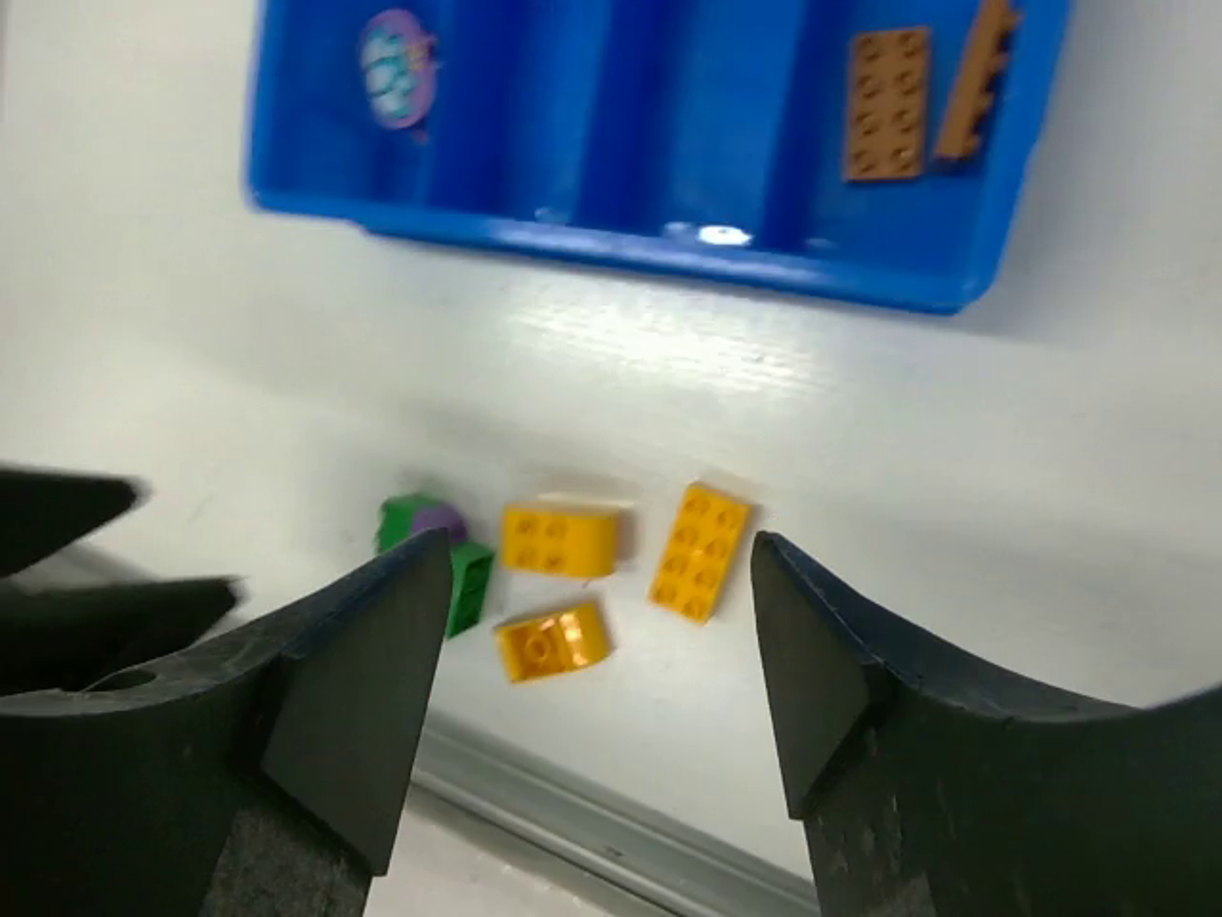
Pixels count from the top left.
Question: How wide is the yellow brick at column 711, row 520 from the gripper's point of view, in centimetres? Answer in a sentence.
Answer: Edge to edge, the yellow brick at column 711, row 520 spans 3.2 cm.

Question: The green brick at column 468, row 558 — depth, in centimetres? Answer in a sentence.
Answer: Looking through the camera, the green brick at column 468, row 558 is about 40.7 cm away.

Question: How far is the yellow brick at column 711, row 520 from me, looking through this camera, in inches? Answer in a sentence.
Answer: From the lens, the yellow brick at column 711, row 520 is about 14.3 in away.

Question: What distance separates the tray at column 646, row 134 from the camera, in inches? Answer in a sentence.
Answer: The camera sees the tray at column 646, row 134 at a depth of 14.6 in.

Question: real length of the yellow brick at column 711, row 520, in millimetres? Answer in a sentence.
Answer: Physically, the yellow brick at column 711, row 520 is about 62 mm in length.

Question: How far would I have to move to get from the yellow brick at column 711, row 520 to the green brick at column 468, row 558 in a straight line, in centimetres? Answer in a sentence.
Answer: The real-world distance between the yellow brick at column 711, row 520 and the green brick at column 468, row 558 is approximately 13.6 cm.

